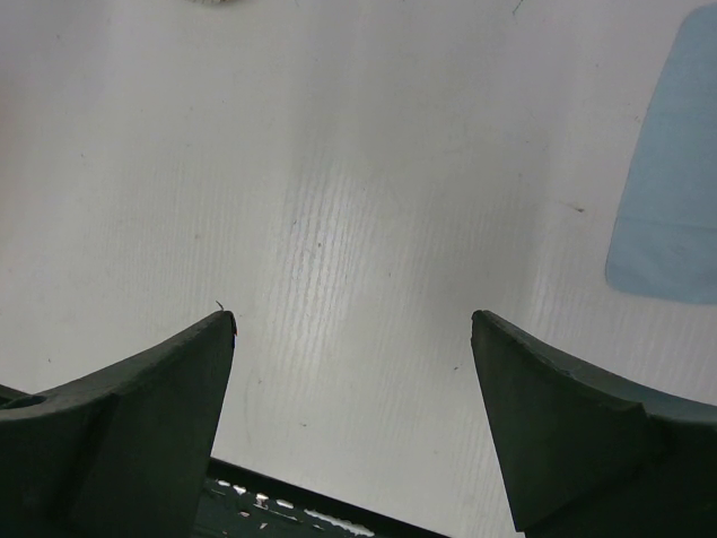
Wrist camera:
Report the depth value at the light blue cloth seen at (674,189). Close to 8.5 in.
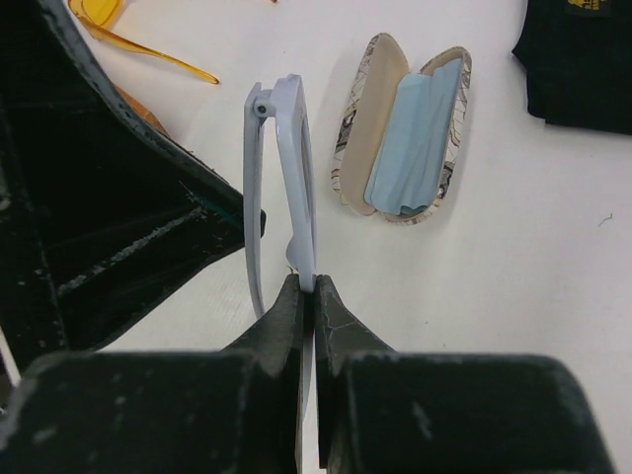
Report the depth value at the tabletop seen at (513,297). Close to 11.7 in.
